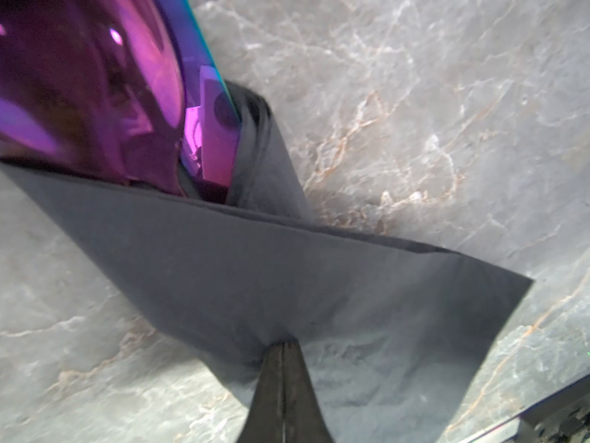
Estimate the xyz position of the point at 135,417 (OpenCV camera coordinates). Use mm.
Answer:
(-63, 72, 94)

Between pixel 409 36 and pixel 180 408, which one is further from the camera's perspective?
pixel 180 408

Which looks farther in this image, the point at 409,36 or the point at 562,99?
the point at 562,99

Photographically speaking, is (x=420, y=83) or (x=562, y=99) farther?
(x=562, y=99)

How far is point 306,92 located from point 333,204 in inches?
1.40

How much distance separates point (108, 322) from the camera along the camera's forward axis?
7.8 centimetres

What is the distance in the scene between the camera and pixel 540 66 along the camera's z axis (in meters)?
0.10

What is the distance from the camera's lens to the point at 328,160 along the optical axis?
8.4 cm

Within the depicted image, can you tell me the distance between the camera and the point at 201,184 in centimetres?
7.1

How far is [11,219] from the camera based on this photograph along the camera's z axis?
0.200 ft

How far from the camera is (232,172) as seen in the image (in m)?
0.07

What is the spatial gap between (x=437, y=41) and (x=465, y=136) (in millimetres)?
35

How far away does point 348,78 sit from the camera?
7.8cm

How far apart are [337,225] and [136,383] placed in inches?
3.66

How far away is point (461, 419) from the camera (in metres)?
0.18

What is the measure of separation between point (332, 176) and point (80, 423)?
0.12m

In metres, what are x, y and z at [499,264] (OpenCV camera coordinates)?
(0.103, 0.021, 0.134)
